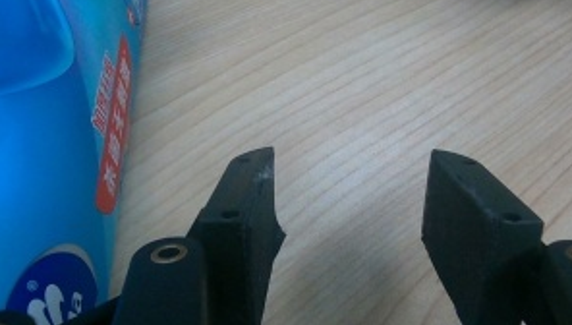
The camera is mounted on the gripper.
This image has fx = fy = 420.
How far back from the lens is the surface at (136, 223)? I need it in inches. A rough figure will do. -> 5 inches
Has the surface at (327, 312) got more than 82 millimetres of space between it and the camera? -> Yes
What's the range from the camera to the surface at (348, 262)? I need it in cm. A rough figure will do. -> 12 centimetres
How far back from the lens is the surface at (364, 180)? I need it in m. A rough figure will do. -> 0.13 metres
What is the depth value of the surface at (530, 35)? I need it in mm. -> 174 millimetres
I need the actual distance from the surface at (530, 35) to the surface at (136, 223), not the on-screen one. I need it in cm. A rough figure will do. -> 17 centimetres
